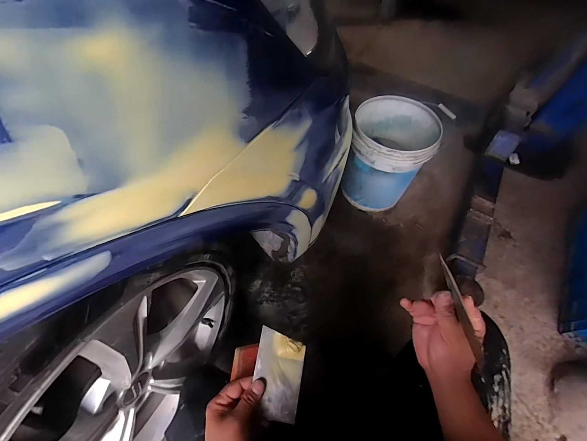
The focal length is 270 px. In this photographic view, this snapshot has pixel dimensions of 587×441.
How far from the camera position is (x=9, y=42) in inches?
4.84

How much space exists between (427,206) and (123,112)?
1194 mm

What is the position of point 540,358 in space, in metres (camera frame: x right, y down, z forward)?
(0.785, 0.439, 0.862)

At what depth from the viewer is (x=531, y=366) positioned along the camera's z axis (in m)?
0.863

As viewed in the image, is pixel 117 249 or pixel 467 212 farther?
pixel 467 212

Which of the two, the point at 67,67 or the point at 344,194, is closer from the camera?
the point at 67,67

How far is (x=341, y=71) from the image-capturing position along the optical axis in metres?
0.366

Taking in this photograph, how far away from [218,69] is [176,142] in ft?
0.211

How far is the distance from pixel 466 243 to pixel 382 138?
1.706 ft

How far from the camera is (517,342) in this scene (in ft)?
2.928

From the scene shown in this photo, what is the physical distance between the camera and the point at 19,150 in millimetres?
130

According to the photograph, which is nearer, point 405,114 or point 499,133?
point 405,114

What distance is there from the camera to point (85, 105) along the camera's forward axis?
0.145m

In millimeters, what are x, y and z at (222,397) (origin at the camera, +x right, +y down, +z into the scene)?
(-105, 262, 403)

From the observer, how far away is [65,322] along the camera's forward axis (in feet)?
0.930

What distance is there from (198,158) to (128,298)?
0.835 ft

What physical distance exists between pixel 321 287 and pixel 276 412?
625mm

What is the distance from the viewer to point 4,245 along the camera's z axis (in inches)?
5.33

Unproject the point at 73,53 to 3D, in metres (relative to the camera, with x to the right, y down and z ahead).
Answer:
(-0.113, -0.085, 0.139)

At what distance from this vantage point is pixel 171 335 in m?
0.546

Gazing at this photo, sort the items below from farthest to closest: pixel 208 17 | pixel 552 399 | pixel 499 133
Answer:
pixel 499 133
pixel 552 399
pixel 208 17

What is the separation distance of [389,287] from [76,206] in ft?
3.305

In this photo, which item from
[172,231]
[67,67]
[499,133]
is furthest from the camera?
[499,133]
